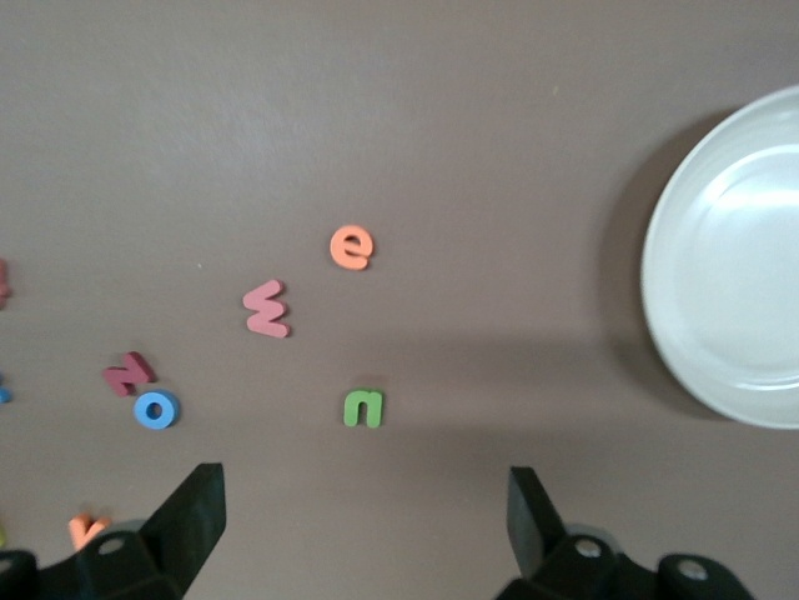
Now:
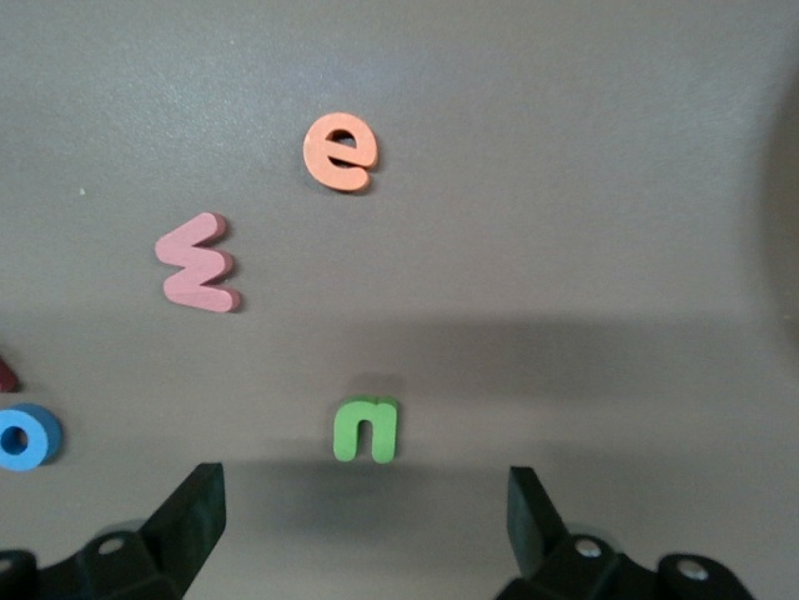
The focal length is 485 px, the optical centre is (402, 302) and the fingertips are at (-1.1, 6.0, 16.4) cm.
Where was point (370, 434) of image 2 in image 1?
[366, 410]
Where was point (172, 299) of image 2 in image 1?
[251, 329]
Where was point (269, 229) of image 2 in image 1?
[308, 289]
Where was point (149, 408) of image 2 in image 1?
[233, 393]
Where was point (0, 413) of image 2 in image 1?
[147, 394]
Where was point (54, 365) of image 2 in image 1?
[177, 367]
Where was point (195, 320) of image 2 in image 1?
[263, 341]
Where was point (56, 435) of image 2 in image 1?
[177, 409]
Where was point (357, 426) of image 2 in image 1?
[358, 406]
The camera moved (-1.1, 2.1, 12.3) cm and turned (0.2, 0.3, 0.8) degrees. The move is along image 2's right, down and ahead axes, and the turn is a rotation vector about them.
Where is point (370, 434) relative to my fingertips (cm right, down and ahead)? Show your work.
Match in image 1: (366, 410)
Lens distortion: small, but the parallax is too slight for a reliable depth
Depth by eye ≈ 18.9 cm
Right of the camera = (x - centre x) · depth / focal length = (370 - 402) · 18.9 / 485 = -1.2 cm
Down from the camera = (y - centre y) · depth / focal length = (434 - 302) · 18.9 / 485 = 5.1 cm
From the fingertips = (right, down, depth) - fingertips = (-1.2, 5.1, 18.9) - (-1.1, 6.0, 16.4) = (-0.1, -0.9, 2.5) cm
Between the fingers? no
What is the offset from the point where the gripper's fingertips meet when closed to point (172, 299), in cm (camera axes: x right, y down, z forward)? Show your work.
Match in image 1: (251, 329)
Lens distortion: small
With the camera's turn undone = (251, 329) rotated by (-0.2, -0.3, -0.8) degrees = (249, 333)
Shift in x = 249 - 172 = 77 px
Pixels from centre = 249 - 402 = -153 px
Depth = (focal length · move right - pixels from centre · move ahead) / shift = (485 · (-1.1) - (-153) · 12.3) / 77 = (-533.5 - (-1881.9)) / 77 = 1348.4 / 77 = 17.5 cm
Right of the camera = (x - centre x) · depth / focal length = (172 - 402) · 17.5 / 485 = -8.3 cm
Down from the camera = (y - centre y) · depth / focal length = (299 - 302) · 17.5 / 485 = -0.1 cm
From the fingertips = (right, down, depth) - fingertips = (-8.3, -0.1, 17.5) - (-1.1, 6.0, 16.4) = (-7.2, -6.1, 1.1) cm
Between the fingers? no
